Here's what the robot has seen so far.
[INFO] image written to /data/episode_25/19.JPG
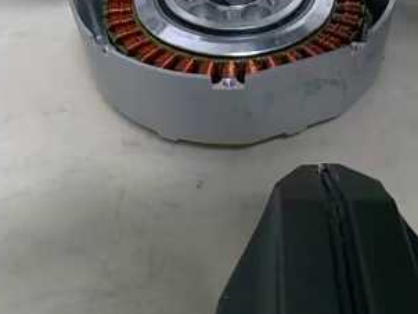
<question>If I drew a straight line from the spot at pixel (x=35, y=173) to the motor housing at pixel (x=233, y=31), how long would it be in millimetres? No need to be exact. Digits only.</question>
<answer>65</answer>
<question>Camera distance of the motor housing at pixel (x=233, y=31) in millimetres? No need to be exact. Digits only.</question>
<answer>147</answer>
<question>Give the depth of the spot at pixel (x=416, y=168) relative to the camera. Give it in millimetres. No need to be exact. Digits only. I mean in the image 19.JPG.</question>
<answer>141</answer>
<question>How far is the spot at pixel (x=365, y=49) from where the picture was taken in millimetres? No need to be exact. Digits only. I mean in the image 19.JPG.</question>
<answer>137</answer>
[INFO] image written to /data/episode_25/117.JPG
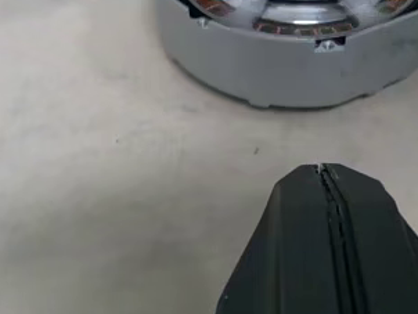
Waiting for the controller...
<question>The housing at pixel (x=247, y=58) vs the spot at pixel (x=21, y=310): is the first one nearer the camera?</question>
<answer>no</answer>
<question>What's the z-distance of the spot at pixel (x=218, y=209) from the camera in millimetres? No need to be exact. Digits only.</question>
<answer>142</answer>
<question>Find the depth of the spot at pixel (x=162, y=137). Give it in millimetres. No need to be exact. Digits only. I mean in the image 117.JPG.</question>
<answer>158</answer>
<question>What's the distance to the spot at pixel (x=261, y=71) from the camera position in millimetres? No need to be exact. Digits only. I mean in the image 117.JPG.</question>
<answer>150</answer>
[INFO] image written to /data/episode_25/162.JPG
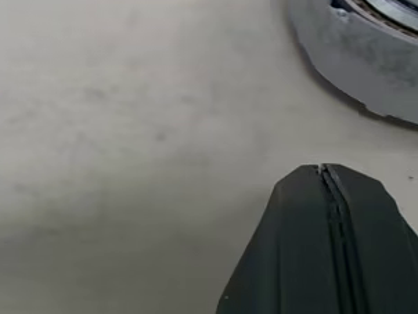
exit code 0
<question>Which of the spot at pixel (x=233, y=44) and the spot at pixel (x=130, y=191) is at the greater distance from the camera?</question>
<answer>spot at pixel (x=233, y=44)</answer>
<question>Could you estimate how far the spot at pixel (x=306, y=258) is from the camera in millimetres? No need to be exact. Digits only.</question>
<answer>66</answer>
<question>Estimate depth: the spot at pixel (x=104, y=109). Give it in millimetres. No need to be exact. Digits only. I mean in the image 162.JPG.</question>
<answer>156</answer>
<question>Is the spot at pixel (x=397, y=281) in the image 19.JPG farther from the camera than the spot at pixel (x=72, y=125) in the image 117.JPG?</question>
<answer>no</answer>
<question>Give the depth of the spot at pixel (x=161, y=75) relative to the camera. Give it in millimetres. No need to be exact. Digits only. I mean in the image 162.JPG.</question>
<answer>164</answer>
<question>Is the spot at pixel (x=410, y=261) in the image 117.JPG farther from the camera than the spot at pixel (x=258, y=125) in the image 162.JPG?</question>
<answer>no</answer>
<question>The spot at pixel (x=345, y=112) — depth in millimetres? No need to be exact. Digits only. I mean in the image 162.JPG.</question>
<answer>156</answer>
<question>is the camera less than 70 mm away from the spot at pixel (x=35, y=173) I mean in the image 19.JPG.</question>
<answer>no</answer>
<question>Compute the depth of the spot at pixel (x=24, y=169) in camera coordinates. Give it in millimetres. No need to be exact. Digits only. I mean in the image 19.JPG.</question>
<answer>151</answer>
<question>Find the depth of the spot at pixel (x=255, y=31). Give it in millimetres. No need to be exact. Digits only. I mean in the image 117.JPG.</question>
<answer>148</answer>
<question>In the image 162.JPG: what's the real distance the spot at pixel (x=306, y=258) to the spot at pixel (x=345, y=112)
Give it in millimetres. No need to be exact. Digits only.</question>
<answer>97</answer>
